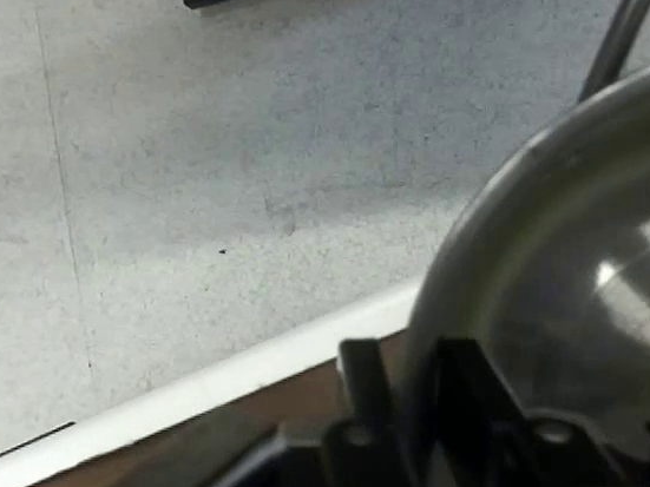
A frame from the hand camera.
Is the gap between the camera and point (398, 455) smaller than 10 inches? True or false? True.
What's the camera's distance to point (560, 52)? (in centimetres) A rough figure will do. 79 centimetres.
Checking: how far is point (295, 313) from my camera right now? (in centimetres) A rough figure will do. 86 centimetres.
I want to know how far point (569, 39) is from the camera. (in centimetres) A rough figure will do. 79 centimetres.
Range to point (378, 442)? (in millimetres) 130 millimetres.
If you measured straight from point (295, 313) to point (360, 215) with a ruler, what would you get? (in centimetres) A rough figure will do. 12 centimetres.
